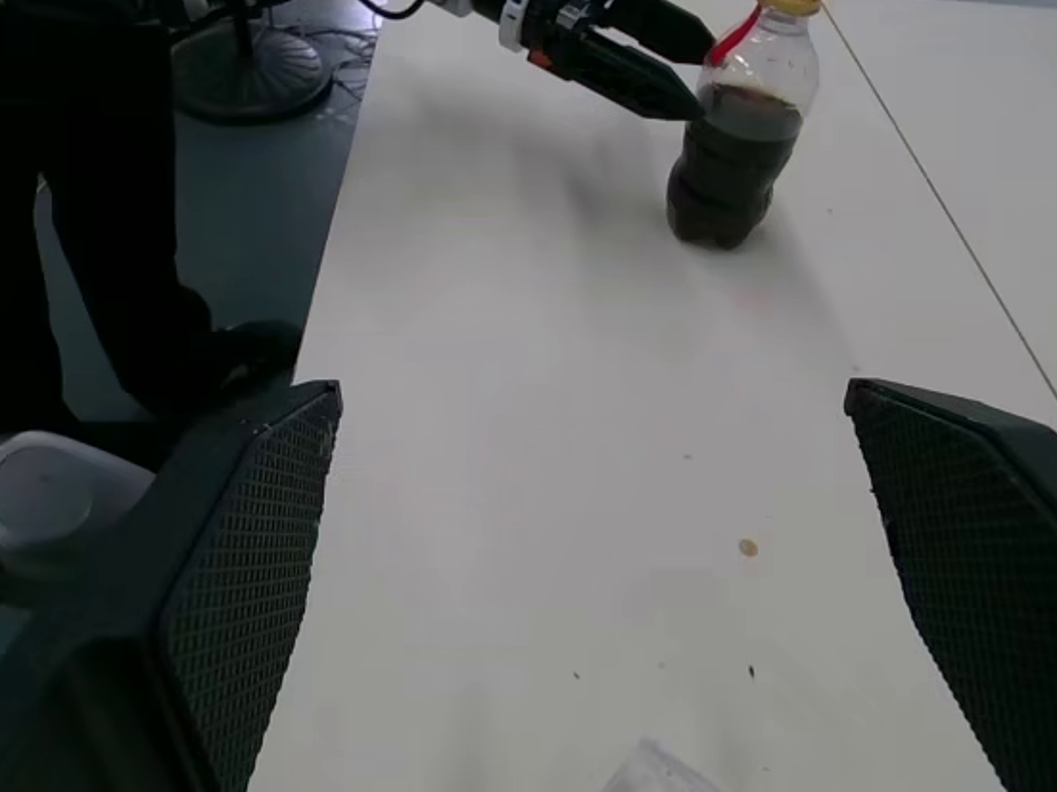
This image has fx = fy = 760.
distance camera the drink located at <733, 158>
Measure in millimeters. Approx. 378 mm
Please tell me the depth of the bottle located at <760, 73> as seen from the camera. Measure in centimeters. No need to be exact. Approx. 36 cm
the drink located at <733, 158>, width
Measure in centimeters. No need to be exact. Approx. 5 cm
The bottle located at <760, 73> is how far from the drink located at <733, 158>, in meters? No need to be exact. Approx. 0.04 m
